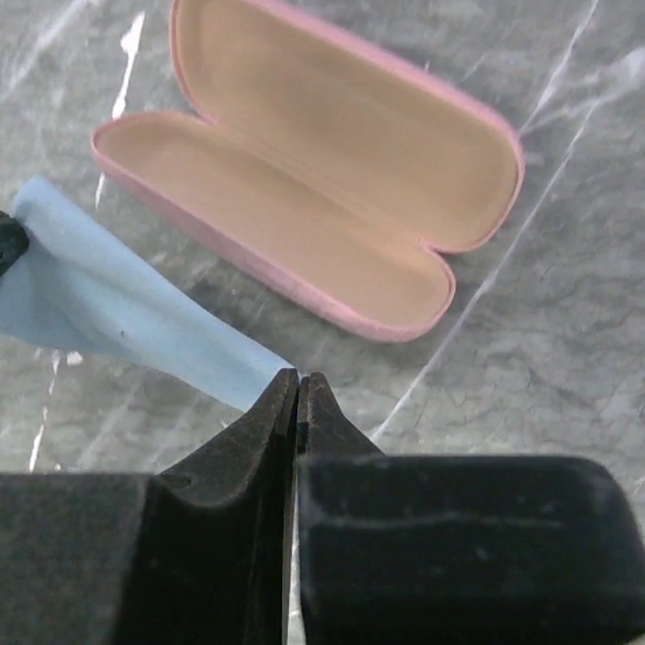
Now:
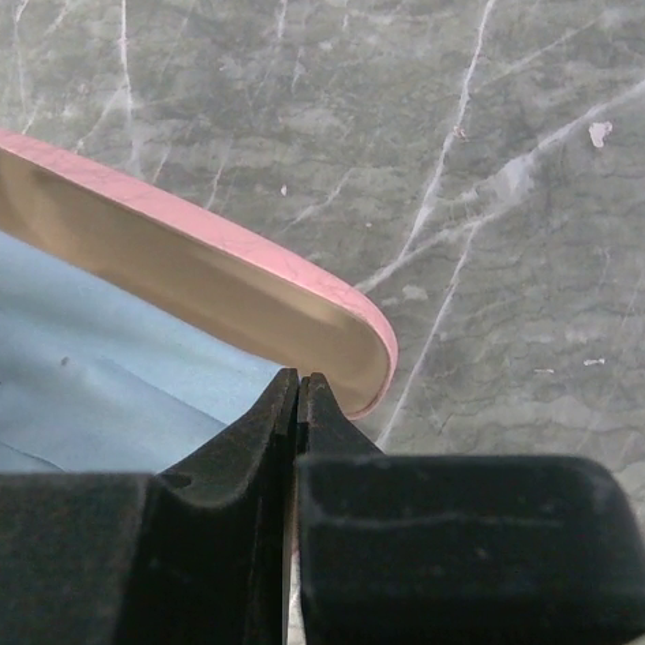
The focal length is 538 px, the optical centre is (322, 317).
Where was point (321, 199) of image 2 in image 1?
[459, 75]
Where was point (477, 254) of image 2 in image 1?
[593, 129]
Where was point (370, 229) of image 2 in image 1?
[499, 103]
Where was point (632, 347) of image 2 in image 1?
out of view
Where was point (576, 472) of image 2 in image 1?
on the gripper
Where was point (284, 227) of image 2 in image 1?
hidden
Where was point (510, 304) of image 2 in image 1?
[618, 174]
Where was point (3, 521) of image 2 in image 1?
on the gripper
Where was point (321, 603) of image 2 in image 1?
on the gripper
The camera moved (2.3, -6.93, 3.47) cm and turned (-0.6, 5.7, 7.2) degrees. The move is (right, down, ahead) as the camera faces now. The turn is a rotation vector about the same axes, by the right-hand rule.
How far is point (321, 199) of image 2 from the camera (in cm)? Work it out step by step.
Match in image 1: (459, 75)
Lens distortion: small
Without the rotation = (459, 75) rotated by (0.6, -5.7, -7.2) degrees = (373, 61)
Disparity in y = 61 - 199 = -138 px
Pixels from centre = 61 - 317 = -256 px
Depth = (focal length · move down - pixels from centre · move ahead) / disparity = (538 · (-6.93) - (-256) · 3.47) / (-138) = (-3728.34 - (-888.32)) / (-138) = -2840.02 / (-138) = 20.6 cm
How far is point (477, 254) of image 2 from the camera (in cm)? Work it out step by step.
Match in image 1: (593, 129)
Lens distortion: small
Without the rotation = (593, 129) rotated by (0.6, -5.7, -7.2) degrees = (505, 102)
Disparity in y = 102 - 254 = -152 px
Pixels from centre = 102 - 317 = -215 px
Depth = (focal length · move down - pixels from centre · move ahead) / disparity = (538 · (-6.93) - (-215) · 3.47) / (-152) = (-3728.34 - (-746.05)) / (-152) = -2982.29 / (-152) = 19.6 cm
